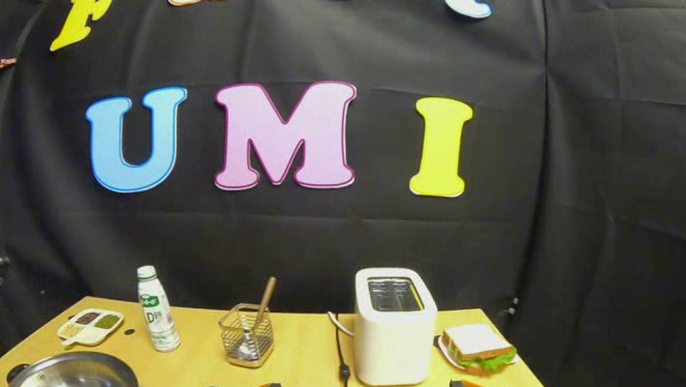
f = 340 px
[request] How far back from the lens is the toaster located at [395, 326]?
[reply] 46.6 cm
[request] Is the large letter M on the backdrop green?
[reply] No, the large letter M is pink or light purple.
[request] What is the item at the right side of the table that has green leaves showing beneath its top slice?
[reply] A sandwich.
[request] Which is more close to camera, the spot at [362, 211] or the spot at [219, 369]?
[reply] the spot at [219, 369]
[request] Could you estimate how far the spot at [122, 194] is from the camera?
[reply] 85.2 cm
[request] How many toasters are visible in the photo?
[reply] There is one toaster in the photo.
